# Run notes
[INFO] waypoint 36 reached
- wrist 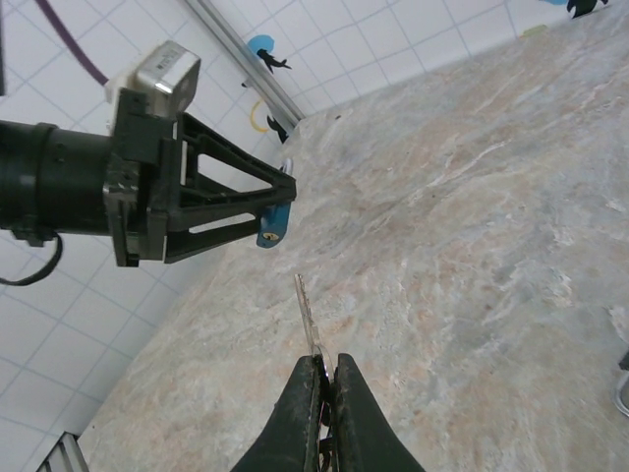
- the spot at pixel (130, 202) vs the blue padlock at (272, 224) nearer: the spot at pixel (130, 202)
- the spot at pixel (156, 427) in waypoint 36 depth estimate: 46 centimetres
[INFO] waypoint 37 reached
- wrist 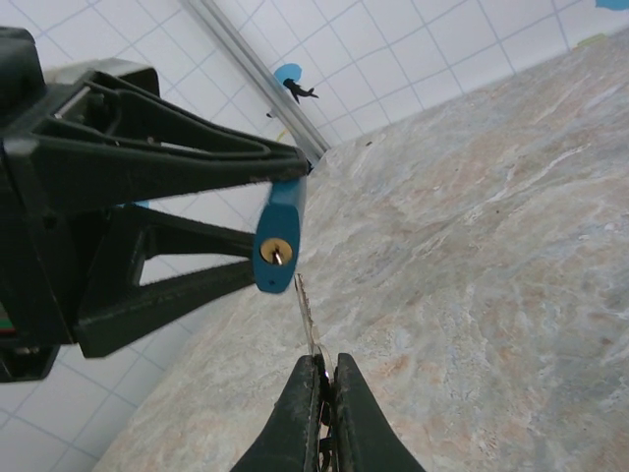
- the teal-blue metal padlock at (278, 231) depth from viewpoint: 12 centimetres
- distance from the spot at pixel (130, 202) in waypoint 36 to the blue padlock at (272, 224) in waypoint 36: 8 centimetres
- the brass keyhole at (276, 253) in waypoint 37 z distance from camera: 13 centimetres
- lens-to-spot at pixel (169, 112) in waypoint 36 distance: 24 centimetres
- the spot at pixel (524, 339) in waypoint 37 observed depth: 25 centimetres
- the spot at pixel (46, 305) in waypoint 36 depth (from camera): 59 centimetres
